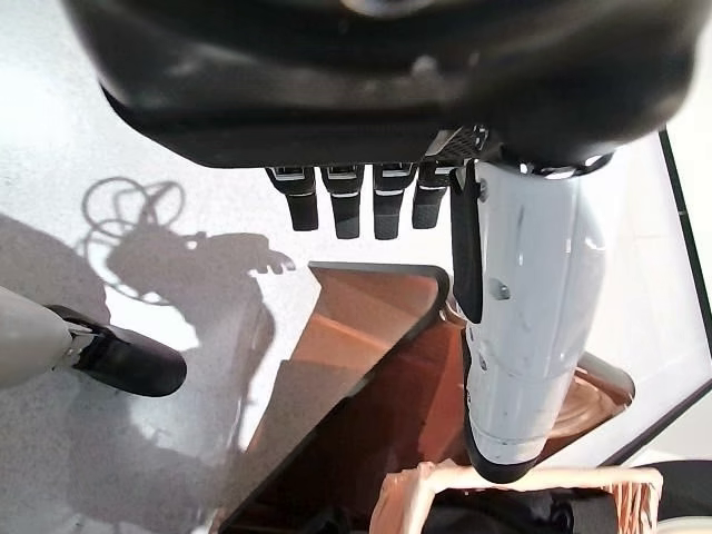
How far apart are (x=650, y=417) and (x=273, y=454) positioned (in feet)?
4.123

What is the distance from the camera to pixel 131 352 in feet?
1.341

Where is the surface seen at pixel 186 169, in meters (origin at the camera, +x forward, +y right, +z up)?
(0.507, -0.253, 0.129)

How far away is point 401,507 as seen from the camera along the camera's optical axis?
16.9cm

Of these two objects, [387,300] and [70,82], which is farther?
[387,300]

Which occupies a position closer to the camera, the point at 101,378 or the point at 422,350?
the point at 422,350

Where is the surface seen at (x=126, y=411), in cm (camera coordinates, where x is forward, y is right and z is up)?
(43.8, -29.2, -18.2)

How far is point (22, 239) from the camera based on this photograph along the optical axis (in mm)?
406

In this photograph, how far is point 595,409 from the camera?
0.331 meters

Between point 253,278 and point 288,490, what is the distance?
287 millimetres

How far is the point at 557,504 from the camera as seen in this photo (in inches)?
9.43

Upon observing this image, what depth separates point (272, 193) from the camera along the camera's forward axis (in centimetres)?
57.0

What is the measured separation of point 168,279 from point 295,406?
0.259 meters

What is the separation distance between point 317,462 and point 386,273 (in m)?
0.186

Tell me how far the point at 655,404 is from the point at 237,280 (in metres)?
1.402

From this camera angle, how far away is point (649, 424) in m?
1.159

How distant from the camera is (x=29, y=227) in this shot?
0.411 m

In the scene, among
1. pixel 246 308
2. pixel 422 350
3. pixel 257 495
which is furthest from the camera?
pixel 246 308

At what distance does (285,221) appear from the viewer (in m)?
0.577

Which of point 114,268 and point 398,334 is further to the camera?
point 398,334

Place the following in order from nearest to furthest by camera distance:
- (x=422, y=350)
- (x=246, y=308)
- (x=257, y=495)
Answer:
(x=422, y=350) → (x=257, y=495) → (x=246, y=308)

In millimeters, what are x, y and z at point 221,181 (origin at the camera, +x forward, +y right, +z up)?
(531, -213, 117)

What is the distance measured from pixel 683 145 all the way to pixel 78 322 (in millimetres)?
2015
